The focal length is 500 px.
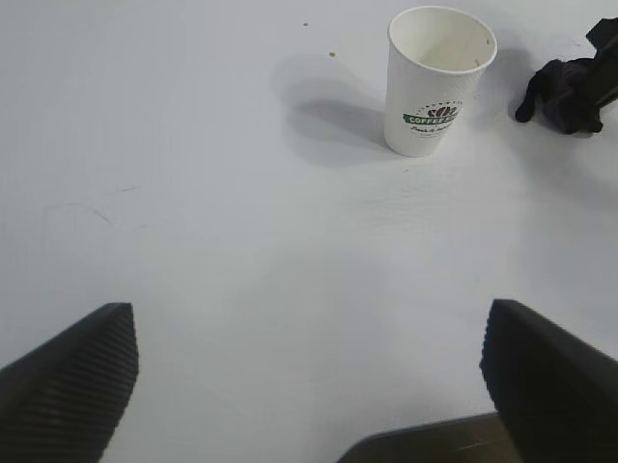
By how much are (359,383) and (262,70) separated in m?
0.341

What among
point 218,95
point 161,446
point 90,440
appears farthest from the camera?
point 218,95

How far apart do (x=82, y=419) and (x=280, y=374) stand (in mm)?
269

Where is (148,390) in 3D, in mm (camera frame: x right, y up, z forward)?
(-115, -118, 345)

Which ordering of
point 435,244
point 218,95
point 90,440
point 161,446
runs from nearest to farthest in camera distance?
point 90,440
point 161,446
point 435,244
point 218,95

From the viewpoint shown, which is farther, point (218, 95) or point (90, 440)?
point (218, 95)

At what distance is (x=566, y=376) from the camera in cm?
9.0

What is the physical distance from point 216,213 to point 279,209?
54 millimetres

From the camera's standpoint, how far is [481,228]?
440mm

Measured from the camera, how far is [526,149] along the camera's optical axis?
0.498 metres

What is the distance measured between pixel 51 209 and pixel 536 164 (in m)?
0.444

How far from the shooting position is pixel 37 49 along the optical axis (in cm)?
53.0

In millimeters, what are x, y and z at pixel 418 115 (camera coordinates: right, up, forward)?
(87, 87, 420)

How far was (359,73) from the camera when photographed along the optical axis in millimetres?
543

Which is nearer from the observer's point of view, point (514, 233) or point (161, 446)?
point (161, 446)

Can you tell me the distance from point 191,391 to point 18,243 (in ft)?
0.621

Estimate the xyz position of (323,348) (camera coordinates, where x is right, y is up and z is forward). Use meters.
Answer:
(0.006, -0.096, 0.368)

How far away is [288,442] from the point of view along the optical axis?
33.1 cm

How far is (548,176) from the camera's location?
48.1 cm

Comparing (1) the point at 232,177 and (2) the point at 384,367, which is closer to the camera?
(2) the point at 384,367

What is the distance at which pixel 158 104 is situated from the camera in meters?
0.496

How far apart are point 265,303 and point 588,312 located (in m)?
0.257

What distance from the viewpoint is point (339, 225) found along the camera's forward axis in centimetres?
43.1
